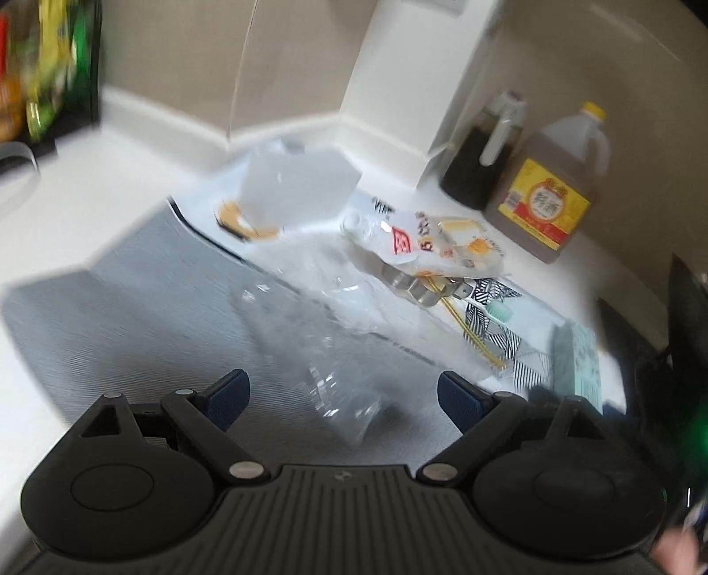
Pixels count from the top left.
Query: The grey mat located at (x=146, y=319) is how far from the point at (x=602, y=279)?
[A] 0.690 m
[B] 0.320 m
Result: [A]
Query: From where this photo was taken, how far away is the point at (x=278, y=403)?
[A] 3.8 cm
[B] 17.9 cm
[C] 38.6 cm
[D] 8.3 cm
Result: [B]
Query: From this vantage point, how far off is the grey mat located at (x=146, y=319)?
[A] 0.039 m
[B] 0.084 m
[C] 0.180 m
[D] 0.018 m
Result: [C]
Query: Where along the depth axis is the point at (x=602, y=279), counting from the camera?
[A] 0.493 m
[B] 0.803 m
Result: [A]
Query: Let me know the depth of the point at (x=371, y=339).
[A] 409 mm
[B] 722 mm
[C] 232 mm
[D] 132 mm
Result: [C]
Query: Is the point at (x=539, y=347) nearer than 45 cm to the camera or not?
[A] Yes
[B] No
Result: [A]
